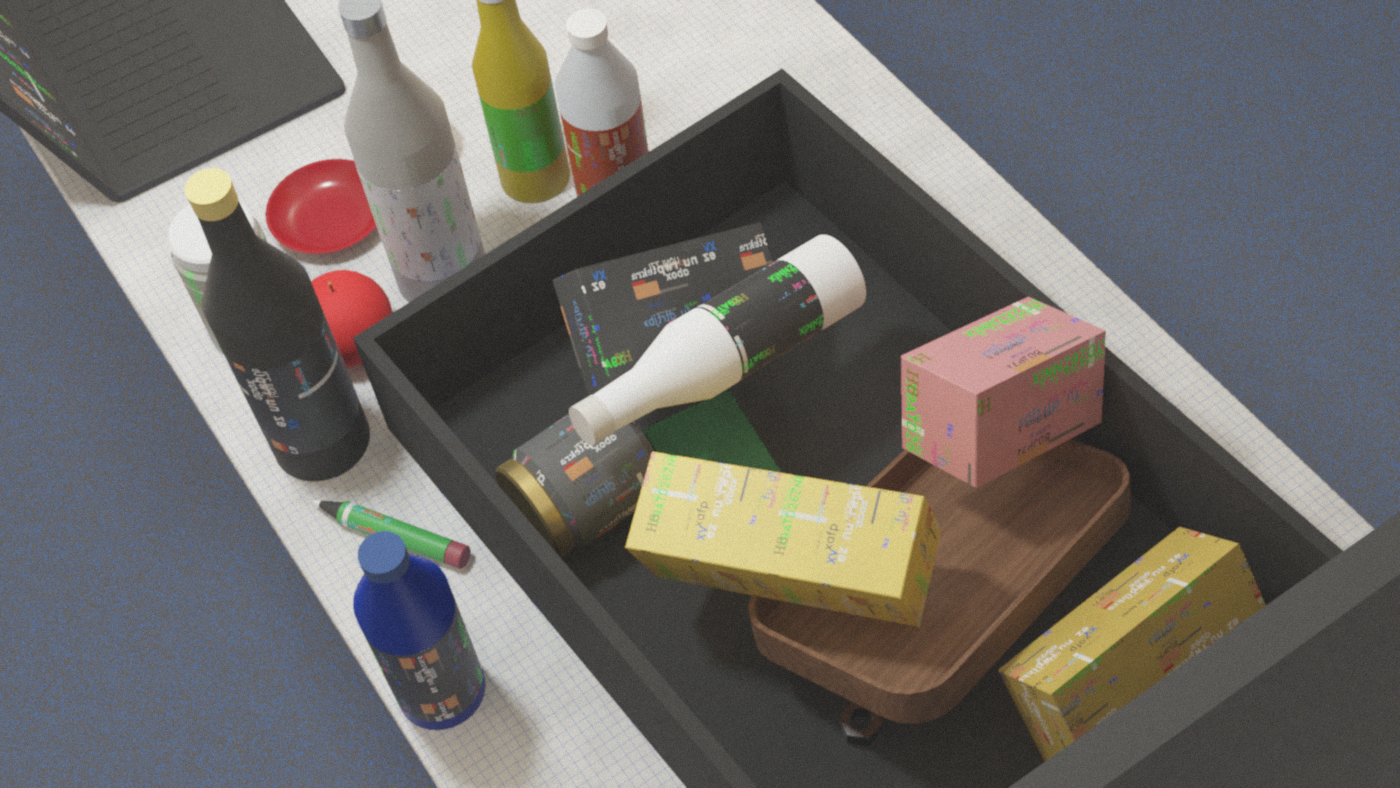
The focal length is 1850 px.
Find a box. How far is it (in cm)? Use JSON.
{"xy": [786, 537], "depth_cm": 119.0}
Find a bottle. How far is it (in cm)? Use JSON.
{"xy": [406, 159], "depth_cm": 134.6}
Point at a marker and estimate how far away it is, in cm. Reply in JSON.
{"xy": [408, 532], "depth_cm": 135.9}
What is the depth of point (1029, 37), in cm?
281.8
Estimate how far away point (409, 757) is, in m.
2.23
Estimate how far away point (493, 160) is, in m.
1.58
